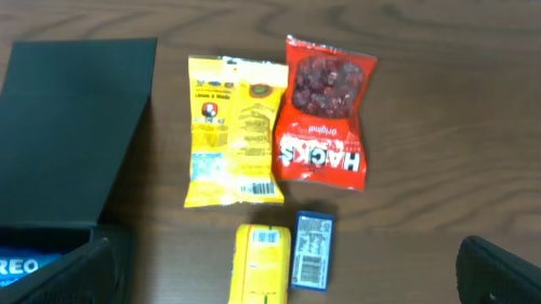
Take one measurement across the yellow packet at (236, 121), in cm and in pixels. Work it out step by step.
Actual size ~ 16.1 cm
Opposite edges: (235, 201), (238, 59)
Size in pixels = sqrt((238 - 235)**2 + (201 - 59)**2) = 142 px
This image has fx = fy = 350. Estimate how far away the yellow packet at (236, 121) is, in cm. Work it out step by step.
Distance from the camera = focal length * actual size / size in pixels = 350 * 16.1 / 142 = 39.7 cm
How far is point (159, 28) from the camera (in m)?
0.469
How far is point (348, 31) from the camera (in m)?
0.452
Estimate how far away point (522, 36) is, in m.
0.438
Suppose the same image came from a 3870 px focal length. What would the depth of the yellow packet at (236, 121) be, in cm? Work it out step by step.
Distance from the camera = focal length * actual size / size in pixels = 3870 * 16.1 / 142 = 438.8 cm
